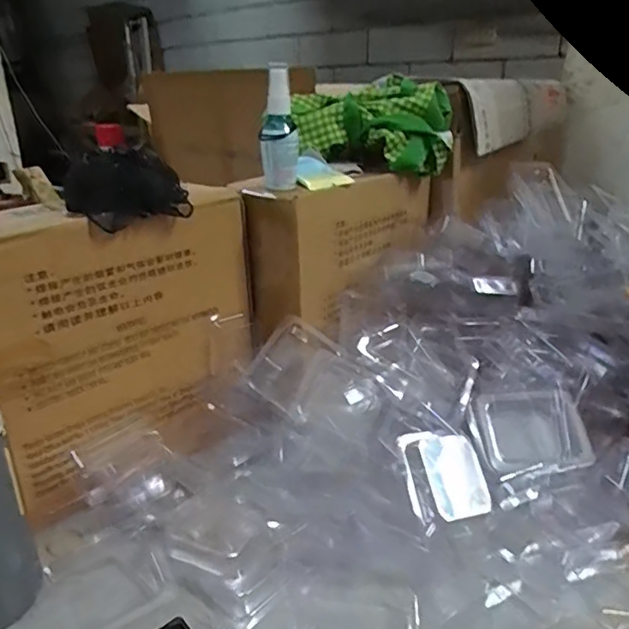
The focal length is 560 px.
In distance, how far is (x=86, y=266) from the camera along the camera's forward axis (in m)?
0.49

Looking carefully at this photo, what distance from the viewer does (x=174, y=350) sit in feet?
1.90

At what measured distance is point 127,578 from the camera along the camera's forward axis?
466 mm

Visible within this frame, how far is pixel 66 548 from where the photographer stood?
1.734 ft

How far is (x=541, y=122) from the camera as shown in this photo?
2.780 feet

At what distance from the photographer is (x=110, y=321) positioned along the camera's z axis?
1.705 ft

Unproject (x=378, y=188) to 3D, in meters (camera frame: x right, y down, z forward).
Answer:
(0.076, -0.150, 0.668)

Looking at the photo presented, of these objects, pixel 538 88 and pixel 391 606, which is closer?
pixel 391 606

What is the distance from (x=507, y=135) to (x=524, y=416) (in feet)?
1.40

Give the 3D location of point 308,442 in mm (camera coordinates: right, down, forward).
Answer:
(-6, 128, 564)

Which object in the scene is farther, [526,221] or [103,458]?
[526,221]

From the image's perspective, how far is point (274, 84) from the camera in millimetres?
568

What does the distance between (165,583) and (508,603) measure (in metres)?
0.27

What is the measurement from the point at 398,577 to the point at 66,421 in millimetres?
321

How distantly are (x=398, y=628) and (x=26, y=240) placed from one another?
41.5cm

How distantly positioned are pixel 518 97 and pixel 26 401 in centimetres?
73.1

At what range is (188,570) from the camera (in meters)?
0.46

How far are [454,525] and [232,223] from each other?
1.175 ft

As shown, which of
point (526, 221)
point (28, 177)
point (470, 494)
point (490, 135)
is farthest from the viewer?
point (28, 177)

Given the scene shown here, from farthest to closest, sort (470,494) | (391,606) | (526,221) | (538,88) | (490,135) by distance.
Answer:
(538,88), (490,135), (526,221), (470,494), (391,606)

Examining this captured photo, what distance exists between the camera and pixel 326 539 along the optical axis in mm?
489

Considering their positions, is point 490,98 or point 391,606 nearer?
point 391,606

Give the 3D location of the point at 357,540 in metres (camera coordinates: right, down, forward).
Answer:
(0.037, 0.195, 0.487)
